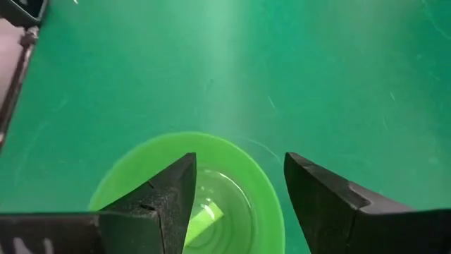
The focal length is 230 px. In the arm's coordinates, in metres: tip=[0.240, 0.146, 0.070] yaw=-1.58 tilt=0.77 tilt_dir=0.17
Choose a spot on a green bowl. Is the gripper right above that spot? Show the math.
Green bowl: pixel (232, 204)
Where the gripper would land: (257, 190)
Error right in the image: about -0.020 m
Error up in the image: about -0.011 m
Image right, in the arm's axes = (cos(yaw), sin(yaw)) = (cos(-1.58), sin(-1.58)) = (-0.009, -1.000)
Image up, in the arm's axes = (-sin(yaw), cos(yaw)) = (1.000, -0.009)
Move = error right * image right + error up * image up = -0.020 * (-0.009, -1.000) + (-0.011) * (1.000, -0.009) = (-0.011, 0.020) m
Target = tip + move = (0.240, 0.146) + (-0.011, 0.020) = (0.229, 0.166) m
Length of the move = sqrt((-0.011)^2 + 0.020^2) = 0.023 m
Lined up (within 0.02 m)? 0.023 >= 0.02, so no
